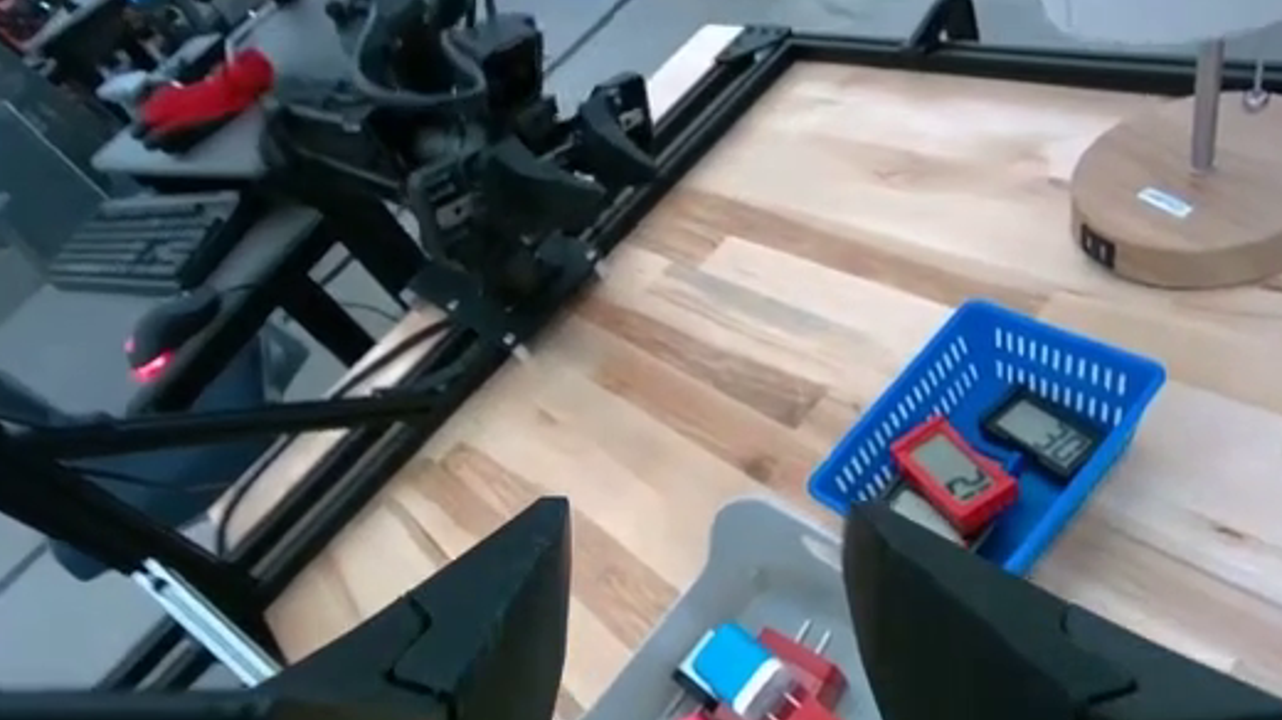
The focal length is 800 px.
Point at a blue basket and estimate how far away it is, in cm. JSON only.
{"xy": [997, 351], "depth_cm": 47.1}
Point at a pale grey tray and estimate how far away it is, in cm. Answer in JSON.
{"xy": [767, 585], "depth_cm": 46.5}
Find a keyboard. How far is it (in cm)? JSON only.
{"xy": [149, 247], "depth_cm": 107.6}
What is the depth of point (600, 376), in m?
0.660
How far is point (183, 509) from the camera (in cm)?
77.9
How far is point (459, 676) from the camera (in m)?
0.061
